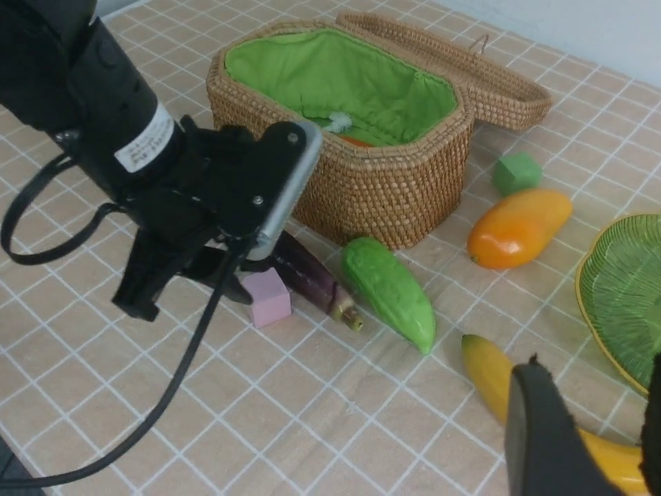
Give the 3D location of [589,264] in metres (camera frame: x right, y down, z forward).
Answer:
(0.235, 0.015, 0.560)

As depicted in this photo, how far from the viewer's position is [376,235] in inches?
23.67

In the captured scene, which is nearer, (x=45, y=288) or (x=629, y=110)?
(x=45, y=288)

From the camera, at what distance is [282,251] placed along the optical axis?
0.58 metres

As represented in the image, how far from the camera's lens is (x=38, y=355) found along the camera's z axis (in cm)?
56.4

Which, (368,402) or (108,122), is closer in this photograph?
(108,122)

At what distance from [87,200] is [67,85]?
434mm

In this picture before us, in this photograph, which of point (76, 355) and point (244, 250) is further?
point (76, 355)

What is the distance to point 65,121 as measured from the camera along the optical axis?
0.31 m

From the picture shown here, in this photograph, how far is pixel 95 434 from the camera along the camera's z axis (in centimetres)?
51.0

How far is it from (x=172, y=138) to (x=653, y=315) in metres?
0.46

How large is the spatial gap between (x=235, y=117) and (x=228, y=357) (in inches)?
9.24

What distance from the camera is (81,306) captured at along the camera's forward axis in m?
0.60

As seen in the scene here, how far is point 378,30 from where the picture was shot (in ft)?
2.57

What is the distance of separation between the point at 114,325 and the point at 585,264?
17.05 inches

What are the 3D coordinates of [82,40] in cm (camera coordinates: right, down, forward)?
(-11.6, -9.7, 30.1)

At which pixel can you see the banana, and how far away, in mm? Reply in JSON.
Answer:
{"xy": [487, 375], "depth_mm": 495}

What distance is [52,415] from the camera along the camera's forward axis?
1.714 ft
